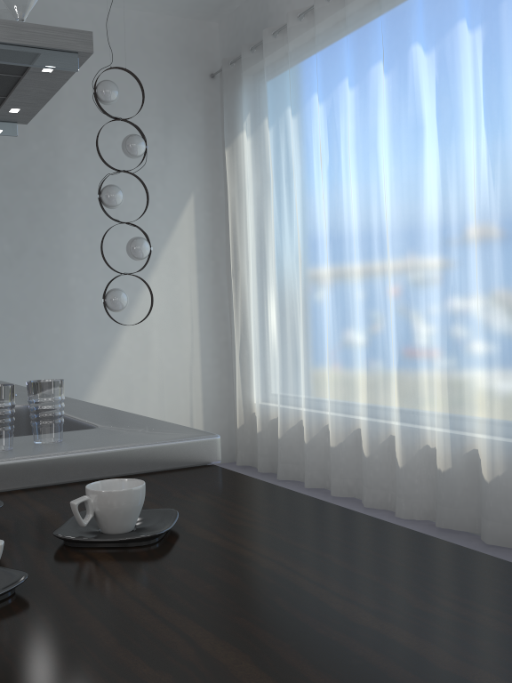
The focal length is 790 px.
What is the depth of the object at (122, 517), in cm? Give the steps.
Opposite edges: (63, 524), (175, 523)
Physical size ≈ 14.8 cm
Size in the image = √((175 - 63)² + (524 - 523)²) = 112 px
Depth = focal length × physical size / size in the image = 790 × 14.8 / 112 = 104.4 cm
